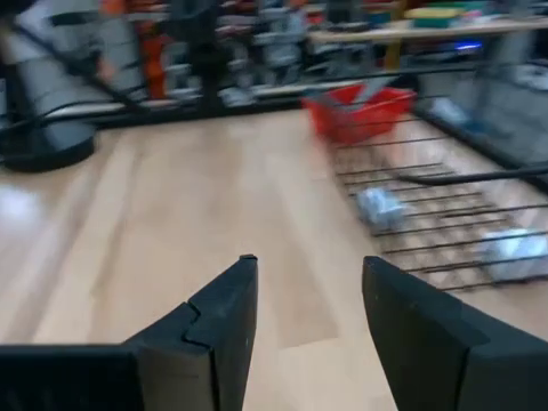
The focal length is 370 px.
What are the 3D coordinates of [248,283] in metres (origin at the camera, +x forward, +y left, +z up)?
(0.085, 0.006, -0.018)

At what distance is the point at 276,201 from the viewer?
0.456 m

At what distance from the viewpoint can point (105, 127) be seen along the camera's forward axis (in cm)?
71.3

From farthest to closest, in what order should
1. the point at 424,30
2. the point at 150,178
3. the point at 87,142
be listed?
the point at 424,30
the point at 87,142
the point at 150,178

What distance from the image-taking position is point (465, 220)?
407mm

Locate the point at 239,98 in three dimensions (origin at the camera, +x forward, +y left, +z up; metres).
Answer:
(0.758, 0.071, 0.218)

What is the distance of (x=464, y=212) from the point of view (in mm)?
415

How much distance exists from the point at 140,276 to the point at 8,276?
130 millimetres

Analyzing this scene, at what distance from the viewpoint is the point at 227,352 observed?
68 mm

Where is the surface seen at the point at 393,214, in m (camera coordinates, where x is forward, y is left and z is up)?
(0.393, -0.126, -0.009)

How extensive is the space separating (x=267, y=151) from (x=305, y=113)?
0.660ft

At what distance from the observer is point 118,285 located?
1.106 ft

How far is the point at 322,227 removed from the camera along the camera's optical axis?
406 mm

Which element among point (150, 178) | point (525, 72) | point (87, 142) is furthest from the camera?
point (525, 72)

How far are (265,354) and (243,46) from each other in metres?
0.465

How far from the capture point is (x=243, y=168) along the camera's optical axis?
540 millimetres

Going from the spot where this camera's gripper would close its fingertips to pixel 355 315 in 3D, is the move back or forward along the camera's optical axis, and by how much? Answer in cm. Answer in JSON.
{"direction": "forward", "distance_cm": 18.9}

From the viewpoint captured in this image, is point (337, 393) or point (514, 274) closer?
point (337, 393)

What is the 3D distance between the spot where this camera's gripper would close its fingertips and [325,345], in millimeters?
188

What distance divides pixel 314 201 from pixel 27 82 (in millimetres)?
510

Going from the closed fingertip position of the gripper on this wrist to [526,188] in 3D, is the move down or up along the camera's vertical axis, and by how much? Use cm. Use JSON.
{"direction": "up", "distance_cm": 3.9}

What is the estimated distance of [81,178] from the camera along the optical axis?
1.747 feet

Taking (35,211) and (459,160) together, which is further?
(459,160)

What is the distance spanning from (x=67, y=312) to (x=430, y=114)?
0.617 m

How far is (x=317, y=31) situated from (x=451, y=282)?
2540 mm

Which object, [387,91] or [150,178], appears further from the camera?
[387,91]

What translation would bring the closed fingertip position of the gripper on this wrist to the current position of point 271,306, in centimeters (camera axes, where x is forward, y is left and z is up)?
(20.2, 1.3, -6.6)
